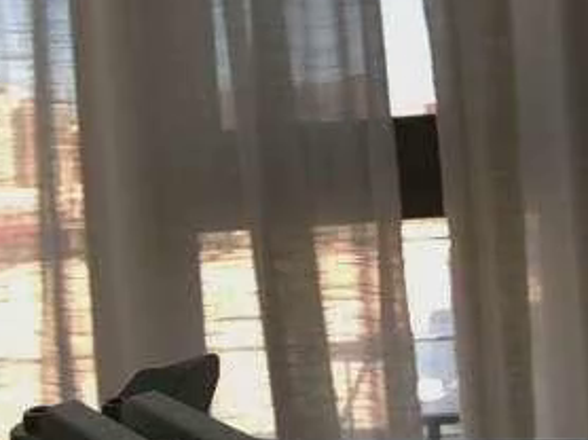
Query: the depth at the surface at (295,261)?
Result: 60.6 centimetres from the camera.
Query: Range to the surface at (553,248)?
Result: The surface at (553,248) sits about 57.7 centimetres away.
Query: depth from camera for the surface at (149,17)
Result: About 61.7 centimetres.
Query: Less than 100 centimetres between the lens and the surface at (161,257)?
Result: Yes.
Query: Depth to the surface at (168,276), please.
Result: Maybe 61.2 centimetres.
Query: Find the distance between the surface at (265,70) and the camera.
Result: It's about 60.3 centimetres away.
